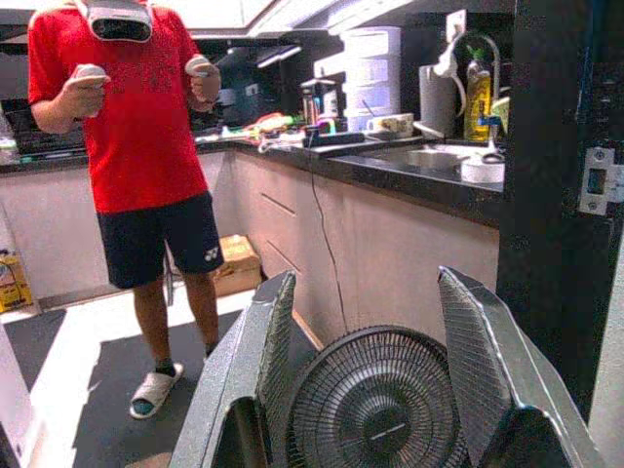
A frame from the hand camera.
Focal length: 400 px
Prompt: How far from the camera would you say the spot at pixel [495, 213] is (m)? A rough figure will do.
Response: 0.63 metres

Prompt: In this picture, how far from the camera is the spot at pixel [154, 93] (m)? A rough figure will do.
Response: 1.09 metres

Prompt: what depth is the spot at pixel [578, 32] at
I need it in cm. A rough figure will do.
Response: 43 centimetres

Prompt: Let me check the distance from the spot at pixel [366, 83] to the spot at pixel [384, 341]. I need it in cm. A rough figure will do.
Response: 120 centimetres

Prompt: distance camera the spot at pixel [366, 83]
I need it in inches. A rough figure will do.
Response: 62 inches

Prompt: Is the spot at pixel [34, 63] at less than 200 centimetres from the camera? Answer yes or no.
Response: yes

